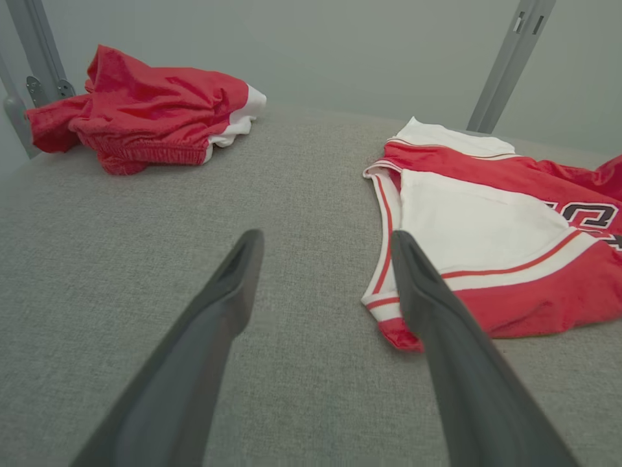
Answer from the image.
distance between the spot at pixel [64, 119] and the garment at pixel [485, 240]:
36.3 centimeters
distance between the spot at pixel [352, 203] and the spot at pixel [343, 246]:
5.1 centimeters
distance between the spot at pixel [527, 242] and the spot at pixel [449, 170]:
10.5 centimeters
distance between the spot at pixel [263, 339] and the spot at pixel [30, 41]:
87.3 centimeters
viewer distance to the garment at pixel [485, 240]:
23.1 centimeters
